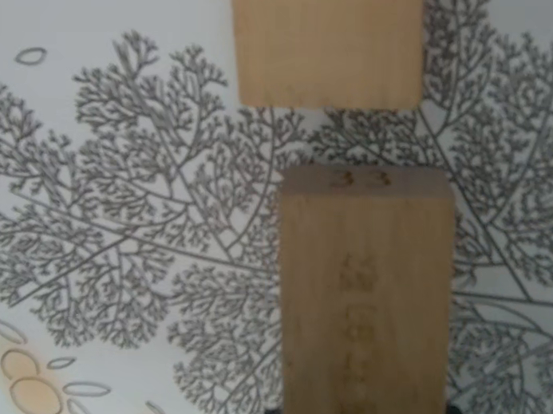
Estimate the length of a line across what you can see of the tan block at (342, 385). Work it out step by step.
Actual size ~ 2.4 cm
Edge pixels: (283, 385), (446, 385)
Apparent size = 446 - 283 = 163 px
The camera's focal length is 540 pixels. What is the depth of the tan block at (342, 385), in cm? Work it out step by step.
Depth = focal length * actual size / apparent size = 540 * 2.4 / 163 = 8.0 cm
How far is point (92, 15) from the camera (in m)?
0.088
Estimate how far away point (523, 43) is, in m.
0.081
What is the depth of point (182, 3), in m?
0.085
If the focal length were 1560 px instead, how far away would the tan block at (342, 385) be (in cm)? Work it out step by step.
Depth = focal length * actual size / apparent size = 1560 * 2.4 / 163 = 23.0 cm
